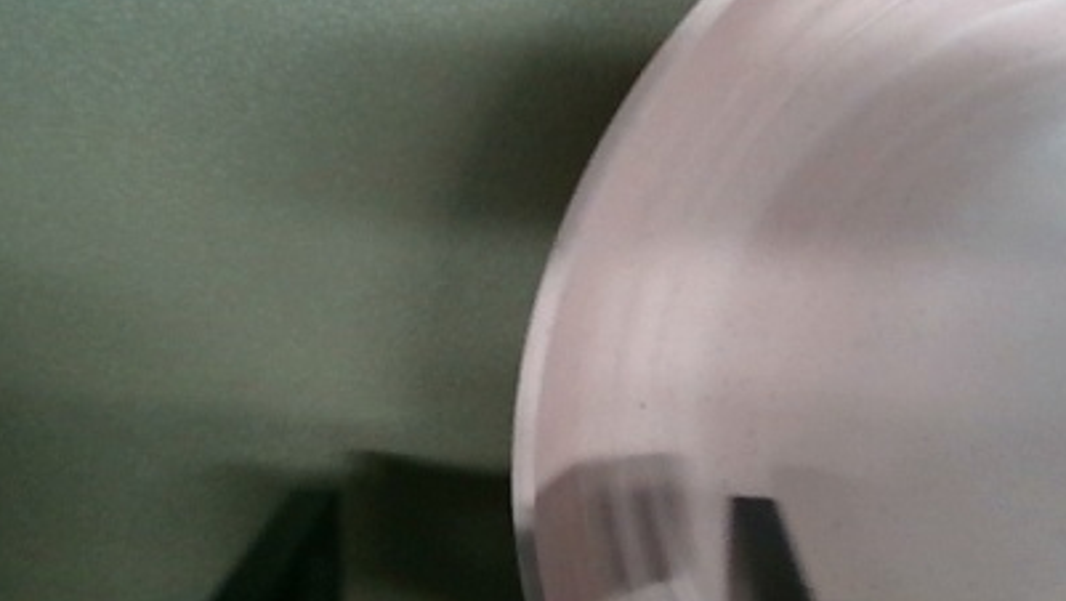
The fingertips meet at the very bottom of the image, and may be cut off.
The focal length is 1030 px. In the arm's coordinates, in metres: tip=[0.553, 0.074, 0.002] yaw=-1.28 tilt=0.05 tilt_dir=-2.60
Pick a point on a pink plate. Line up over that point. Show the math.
Pink plate: at (1040, 309)
Going straight down, the gripper lands at: (531, 579)
Gap right in the picture ≈ 0.082 m
Gap up in the picture ≈ 0.041 m
Picture right, in the arm's axes = (cos(yaw), sin(yaw)) = (cos(-1.28), sin(-1.28)) = (0.287, -0.958)
Picture up, in the arm's axes = (-sin(yaw), cos(yaw)) = (0.958, 0.287)
Move = gap right × picture right + gap up × picture up = 0.082 × (0.287, -0.958) + 0.041 × (0.958, 0.287) = (0.063, -0.067) m
New position = tip + move = (0.553, 0.074) + (0.063, -0.067) = (0.616, 0.007) m
Distance to move = √(0.063² + (-0.067)²) = 0.092 m
Lined up already (within 0.02 m)? 0.092 ≥ 0.02, so no
